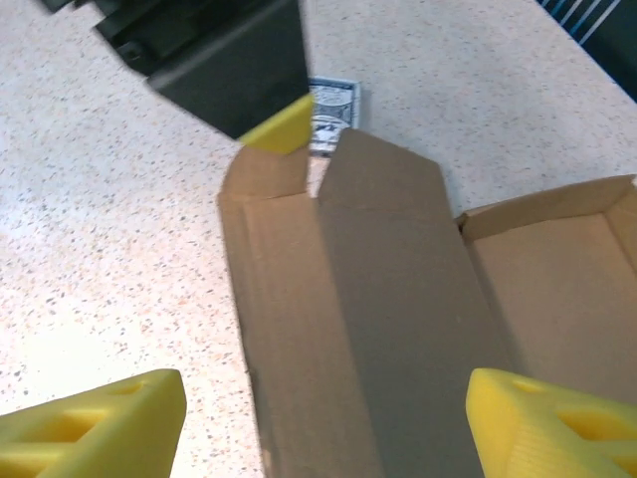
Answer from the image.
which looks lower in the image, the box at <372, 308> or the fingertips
the fingertips
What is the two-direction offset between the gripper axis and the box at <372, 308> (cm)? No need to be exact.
right by 3 centimetres, down by 5 centimetres
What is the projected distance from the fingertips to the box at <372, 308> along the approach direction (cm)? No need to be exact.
10 centimetres
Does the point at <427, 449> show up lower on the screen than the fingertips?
yes
